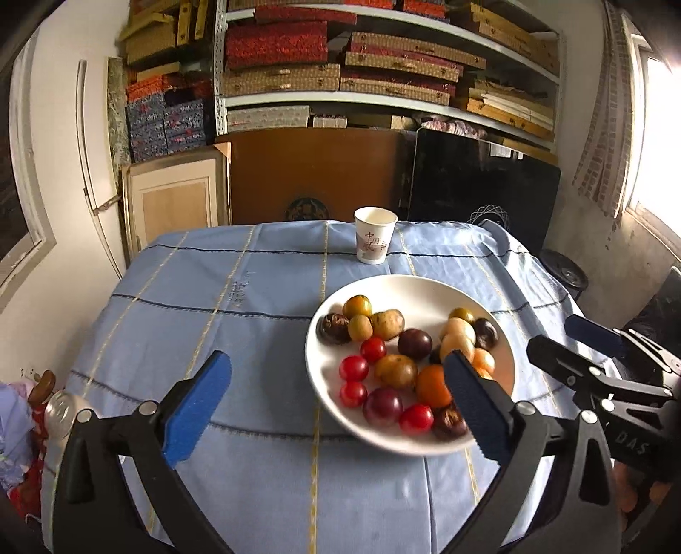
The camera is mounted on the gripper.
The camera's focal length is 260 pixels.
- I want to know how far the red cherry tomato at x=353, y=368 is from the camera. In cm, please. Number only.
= 25.9
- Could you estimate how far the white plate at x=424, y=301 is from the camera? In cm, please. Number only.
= 37.2
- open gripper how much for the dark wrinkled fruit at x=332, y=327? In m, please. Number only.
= 0.035
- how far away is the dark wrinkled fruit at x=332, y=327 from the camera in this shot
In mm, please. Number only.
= 297
